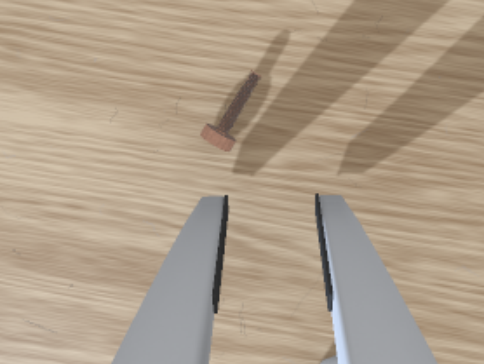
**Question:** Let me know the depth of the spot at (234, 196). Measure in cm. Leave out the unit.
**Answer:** 13.8

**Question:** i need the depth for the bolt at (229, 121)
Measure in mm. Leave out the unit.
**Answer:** 127

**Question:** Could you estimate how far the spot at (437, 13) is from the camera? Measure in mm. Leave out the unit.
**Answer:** 122

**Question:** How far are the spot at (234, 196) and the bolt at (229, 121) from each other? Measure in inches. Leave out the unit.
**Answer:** 0.9

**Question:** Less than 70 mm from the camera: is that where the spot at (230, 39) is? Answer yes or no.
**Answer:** No

